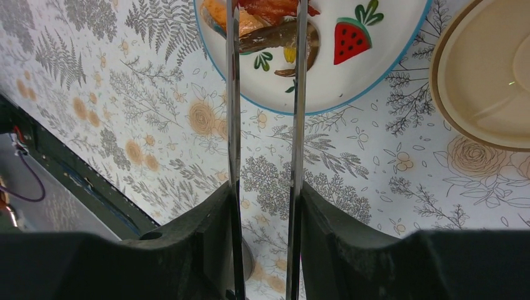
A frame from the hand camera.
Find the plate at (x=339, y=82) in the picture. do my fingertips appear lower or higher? lower
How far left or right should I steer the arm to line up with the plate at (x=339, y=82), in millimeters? right: 62
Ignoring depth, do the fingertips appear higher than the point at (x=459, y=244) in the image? yes
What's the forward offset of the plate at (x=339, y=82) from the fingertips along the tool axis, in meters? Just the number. 0.111
